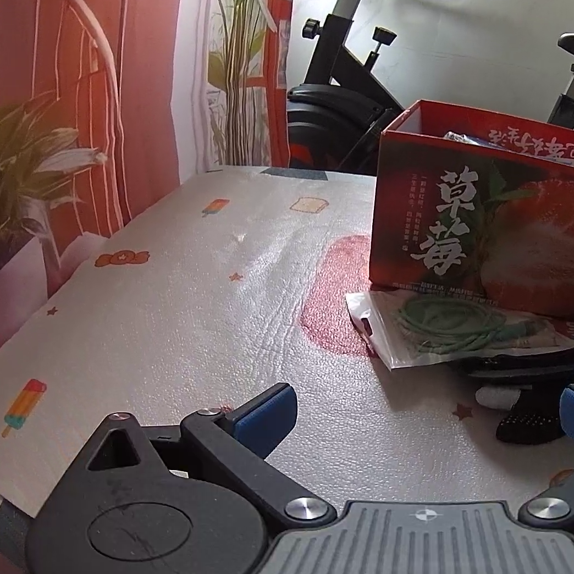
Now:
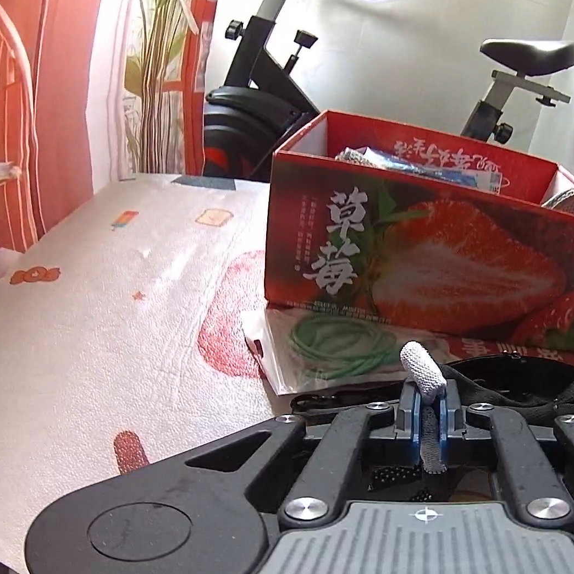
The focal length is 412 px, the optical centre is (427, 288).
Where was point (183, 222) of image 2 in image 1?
[278, 209]
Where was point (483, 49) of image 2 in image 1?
[560, 43]
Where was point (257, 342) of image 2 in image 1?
[365, 320]
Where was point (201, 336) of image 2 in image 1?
[304, 316]
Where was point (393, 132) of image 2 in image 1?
[487, 121]
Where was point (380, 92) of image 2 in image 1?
[460, 89]
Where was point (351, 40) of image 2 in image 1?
[427, 38]
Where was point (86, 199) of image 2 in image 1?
[172, 189]
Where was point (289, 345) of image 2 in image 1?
[399, 322]
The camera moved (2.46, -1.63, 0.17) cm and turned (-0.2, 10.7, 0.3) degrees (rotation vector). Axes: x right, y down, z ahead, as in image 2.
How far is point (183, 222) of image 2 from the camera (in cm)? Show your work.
Same point in image 1: (278, 209)
Lens distortion: too large to triangulate
Depth by eye ≈ 40.6 cm
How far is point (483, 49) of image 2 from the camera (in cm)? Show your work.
Same point in image 1: (560, 43)
Lens distortion: too large to triangulate
Depth by eye ≈ 84.8 cm
